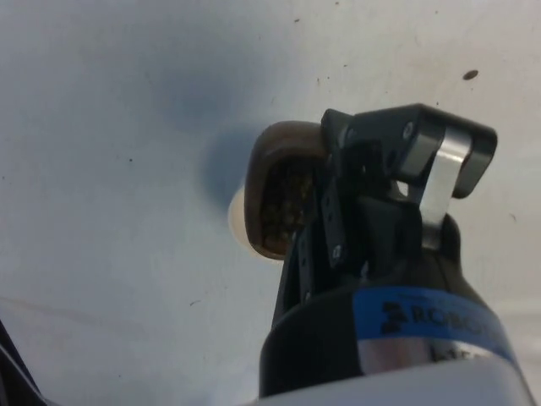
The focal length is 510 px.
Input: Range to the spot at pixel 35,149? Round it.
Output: 17 inches
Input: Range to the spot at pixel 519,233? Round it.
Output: 20 inches
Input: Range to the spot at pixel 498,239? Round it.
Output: 20 inches
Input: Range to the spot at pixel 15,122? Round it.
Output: 16 inches
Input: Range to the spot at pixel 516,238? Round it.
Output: 20 inches
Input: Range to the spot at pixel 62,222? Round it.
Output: 19 inches
